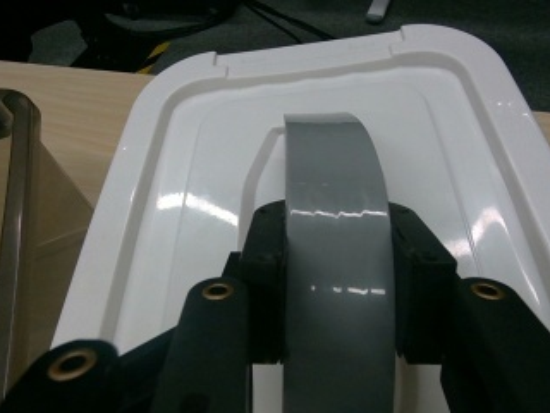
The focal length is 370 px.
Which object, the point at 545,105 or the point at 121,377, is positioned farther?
the point at 545,105

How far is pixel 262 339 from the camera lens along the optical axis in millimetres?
79

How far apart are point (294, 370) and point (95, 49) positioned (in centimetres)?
177.1

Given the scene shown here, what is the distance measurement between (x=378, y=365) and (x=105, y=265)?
0.140 m

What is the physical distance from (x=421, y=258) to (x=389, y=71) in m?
0.177

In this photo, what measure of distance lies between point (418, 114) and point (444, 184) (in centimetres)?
4.7

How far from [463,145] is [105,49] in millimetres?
1685

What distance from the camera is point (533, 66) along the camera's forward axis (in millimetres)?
1229

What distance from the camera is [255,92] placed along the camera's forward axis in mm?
233

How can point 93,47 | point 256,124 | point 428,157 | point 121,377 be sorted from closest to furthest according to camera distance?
point 121,377, point 428,157, point 256,124, point 93,47

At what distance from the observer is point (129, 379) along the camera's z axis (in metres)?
0.064

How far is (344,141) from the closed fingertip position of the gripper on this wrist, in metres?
0.029

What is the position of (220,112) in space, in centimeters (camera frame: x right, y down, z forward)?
(-3.2, -5.7, 23.0)

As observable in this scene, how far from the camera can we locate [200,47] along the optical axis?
157.4 cm

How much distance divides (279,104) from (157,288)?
123mm

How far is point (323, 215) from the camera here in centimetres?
8.9

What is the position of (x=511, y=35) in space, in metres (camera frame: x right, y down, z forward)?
(0.886, -0.641, 1.334)

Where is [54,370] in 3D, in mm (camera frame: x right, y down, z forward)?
(-34, 25, 59)

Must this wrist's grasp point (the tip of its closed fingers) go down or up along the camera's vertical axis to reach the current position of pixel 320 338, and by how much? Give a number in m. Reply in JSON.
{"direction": "down", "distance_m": 0.022}

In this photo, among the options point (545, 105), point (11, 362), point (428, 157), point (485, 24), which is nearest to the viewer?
point (11, 362)

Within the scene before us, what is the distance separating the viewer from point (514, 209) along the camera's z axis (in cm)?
16.0

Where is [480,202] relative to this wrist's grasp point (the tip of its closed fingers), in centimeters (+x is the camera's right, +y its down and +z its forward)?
(7.9, -0.8, 5.5)

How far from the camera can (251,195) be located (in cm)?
19.4

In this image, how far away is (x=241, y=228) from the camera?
0.607ft

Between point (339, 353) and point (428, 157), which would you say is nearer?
point (339, 353)

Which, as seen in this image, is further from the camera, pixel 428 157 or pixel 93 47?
pixel 93 47

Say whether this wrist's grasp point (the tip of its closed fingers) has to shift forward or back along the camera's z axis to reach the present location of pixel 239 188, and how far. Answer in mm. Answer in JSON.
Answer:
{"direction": "forward", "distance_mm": 86}
